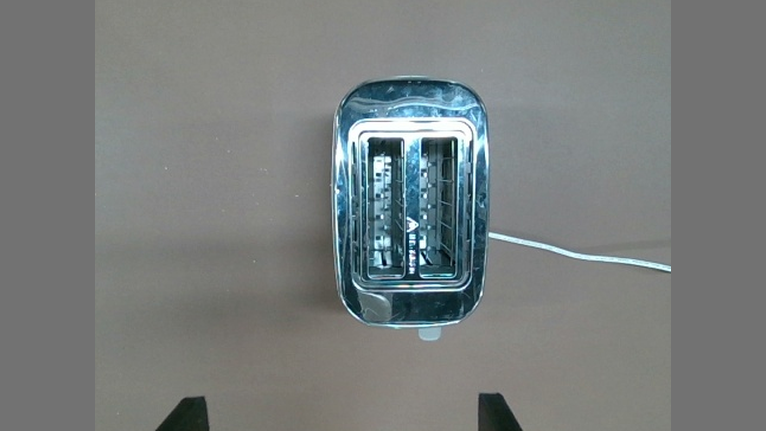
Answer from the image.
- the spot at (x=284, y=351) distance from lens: 65.0 centimeters
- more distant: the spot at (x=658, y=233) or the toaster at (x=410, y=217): the spot at (x=658, y=233)
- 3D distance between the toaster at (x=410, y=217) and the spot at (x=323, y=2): 33.5 centimeters
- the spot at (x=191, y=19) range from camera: 60.5 centimeters
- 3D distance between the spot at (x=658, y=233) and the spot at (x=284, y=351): 55.8 centimeters
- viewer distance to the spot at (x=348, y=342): 65.2 centimeters
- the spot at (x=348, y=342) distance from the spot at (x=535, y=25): 50.3 centimeters
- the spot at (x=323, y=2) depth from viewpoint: 60.8 centimeters
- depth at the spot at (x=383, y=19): 61.2 centimeters
